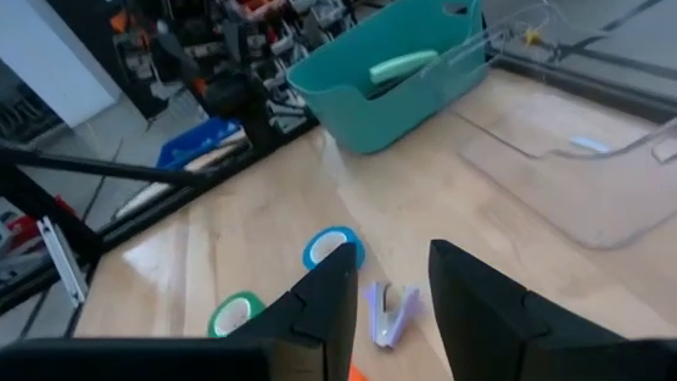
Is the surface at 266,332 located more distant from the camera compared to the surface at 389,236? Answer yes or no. No.
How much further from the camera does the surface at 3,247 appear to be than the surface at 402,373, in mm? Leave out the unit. 2629
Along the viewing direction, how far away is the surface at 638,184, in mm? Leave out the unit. 330
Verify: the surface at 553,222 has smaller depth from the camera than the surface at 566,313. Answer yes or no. No.
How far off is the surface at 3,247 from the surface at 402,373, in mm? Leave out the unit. 3617
